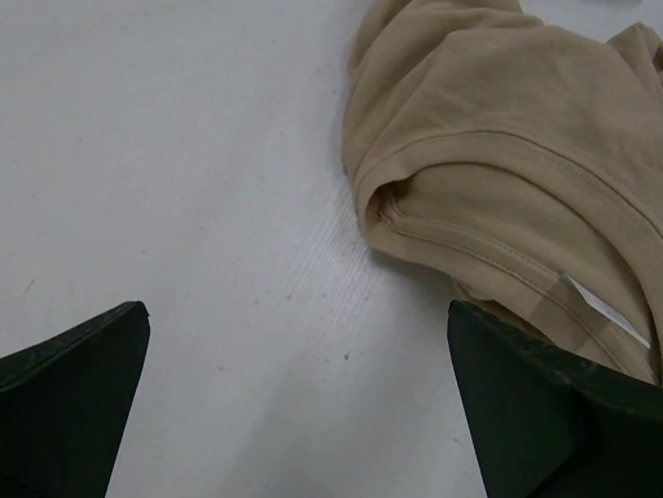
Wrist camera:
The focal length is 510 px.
true distance the spot at (205,8) to the spot at (80,225) (cm):
18.4
the spot at (649,496) depth estimate (cm):
6.2
depth order the spot at (583,60) vs the spot at (80,225) - farther:
spot at (80,225)
